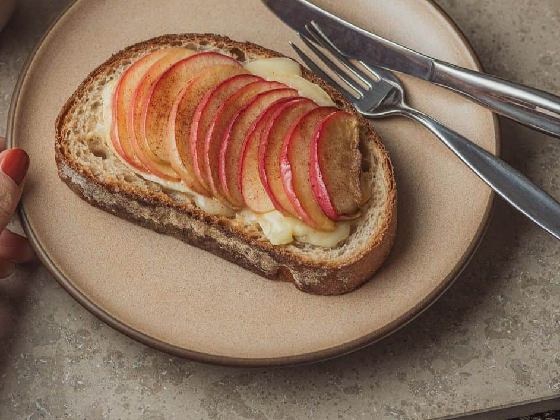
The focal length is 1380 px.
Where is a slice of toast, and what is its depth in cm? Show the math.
Pixel: (203, 226)
Opposite edges: (57, 118), (386, 255)
Size in the image = √((386 - 57)² + (255 - 118)²) = 356 px
Actual size ≈ 18.1 cm
Distance = focal length × actual size / size in the image = 1380 × 18.1 / 356 = 70.2 cm
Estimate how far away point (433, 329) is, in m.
0.71
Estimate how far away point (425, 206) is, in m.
0.71
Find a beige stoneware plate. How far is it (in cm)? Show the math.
Pixel: (187, 274)
Opposite edges: (19, 78), (480, 238)
Size in the image = √((480 - 19)² + (238 - 78)²) = 488 px
Actual size ≈ 25.4 cm
Distance = focal length × actual size / size in the image = 1380 × 25.4 / 488 = 71.8 cm
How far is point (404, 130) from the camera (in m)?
0.74
